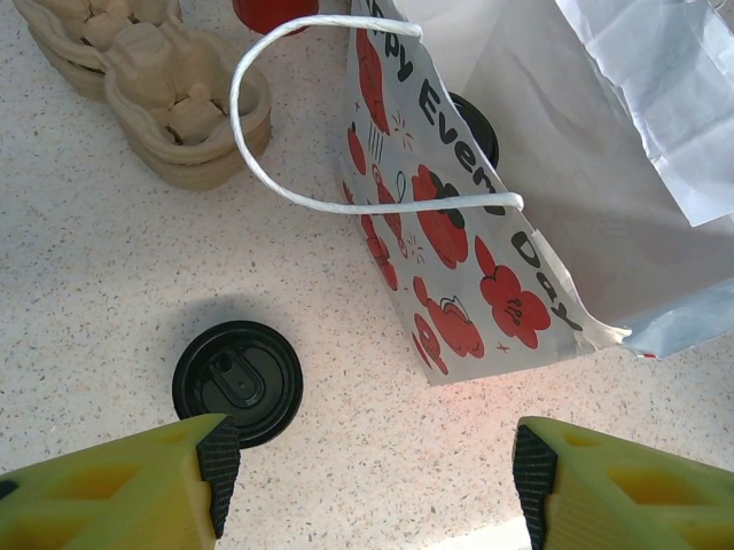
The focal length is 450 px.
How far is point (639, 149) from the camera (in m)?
0.237
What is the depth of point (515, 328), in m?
0.205
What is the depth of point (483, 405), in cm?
39.1
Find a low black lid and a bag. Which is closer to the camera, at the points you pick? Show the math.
Low black lid: pixel (237, 371), depth ≈ 33.1 cm
Bag: pixel (490, 303), depth ≈ 21.4 cm
Comparison: 21.4 < 33.1
Closer to the camera: bag
